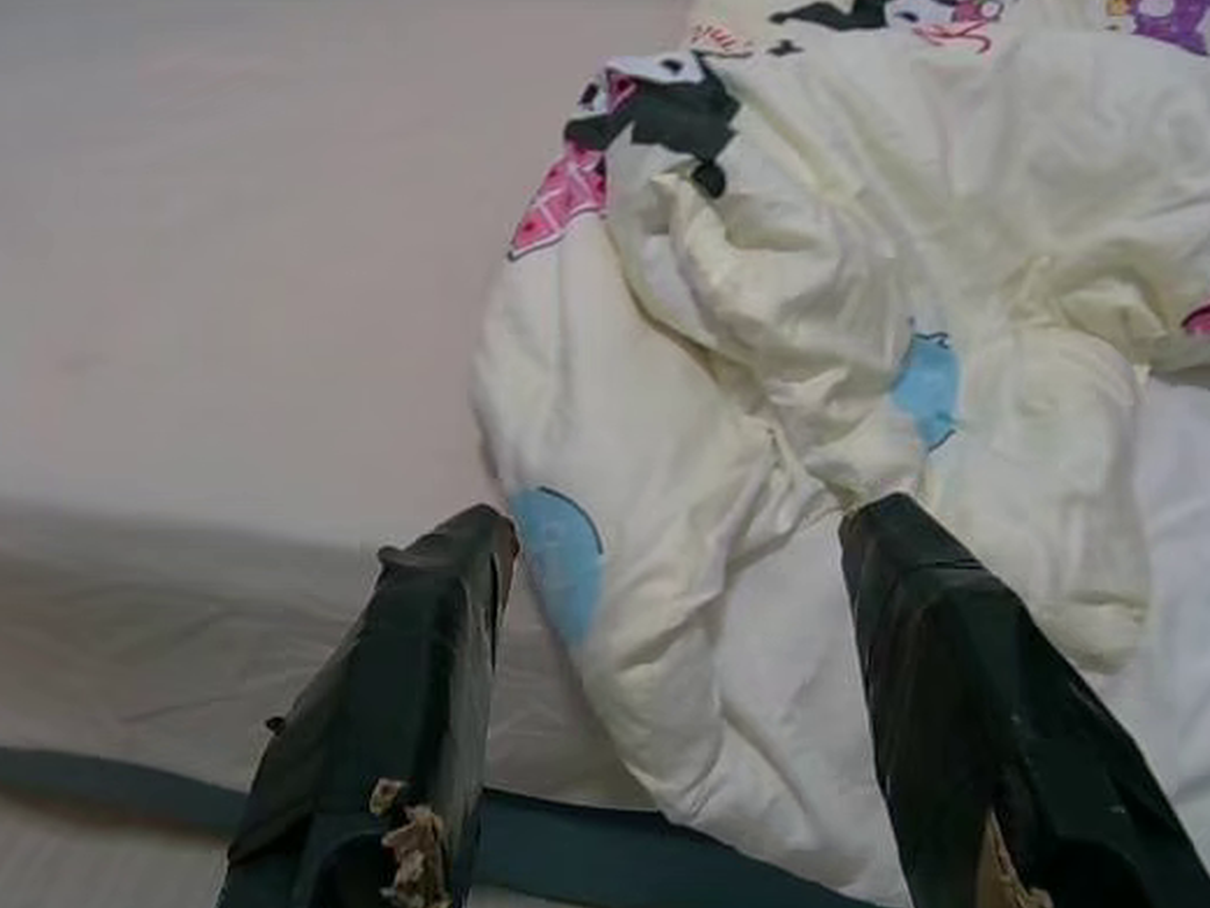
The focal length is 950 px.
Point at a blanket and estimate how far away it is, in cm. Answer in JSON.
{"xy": [886, 238], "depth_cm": 49.2}
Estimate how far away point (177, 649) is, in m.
0.584
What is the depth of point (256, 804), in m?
0.066
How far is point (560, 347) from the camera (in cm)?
47.4
